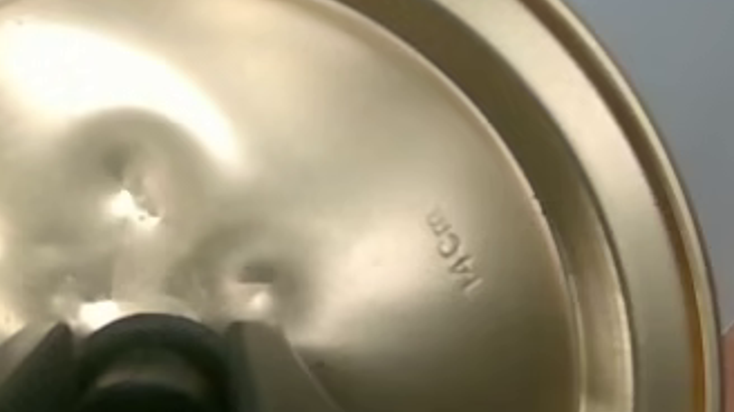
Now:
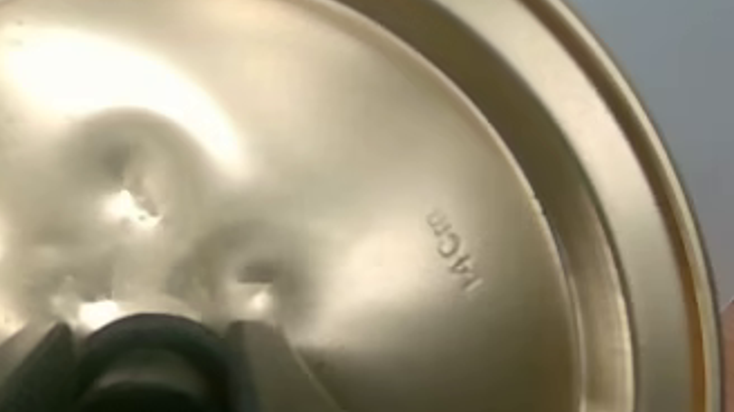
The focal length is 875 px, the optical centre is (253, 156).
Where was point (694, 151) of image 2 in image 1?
[708, 158]
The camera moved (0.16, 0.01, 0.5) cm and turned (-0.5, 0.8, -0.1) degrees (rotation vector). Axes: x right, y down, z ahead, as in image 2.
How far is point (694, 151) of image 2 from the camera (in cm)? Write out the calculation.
In image 1: (708, 158)
Lens distortion: small
Without the rotation = (708, 158) rotated by (0.5, -0.8, 0.1) degrees = (693, 151)
Disparity in x = 693 - 694 = -1 px, too small to triangulate
Depth ≈ 55.8 cm
